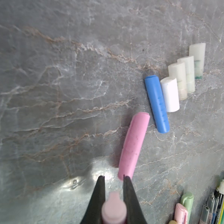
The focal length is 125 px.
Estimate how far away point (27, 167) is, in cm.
8.1
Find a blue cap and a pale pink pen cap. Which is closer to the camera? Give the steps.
Blue cap: pixel (156, 104), depth ≈ 11.9 cm
Pale pink pen cap: pixel (113, 209), depth ≈ 6.3 cm
Compare the depths: 6.3 < 11.9
Closer to the camera: pale pink pen cap
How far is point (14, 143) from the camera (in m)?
0.075
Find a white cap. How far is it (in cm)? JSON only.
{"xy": [170, 94], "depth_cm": 12.4}
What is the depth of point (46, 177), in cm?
8.8
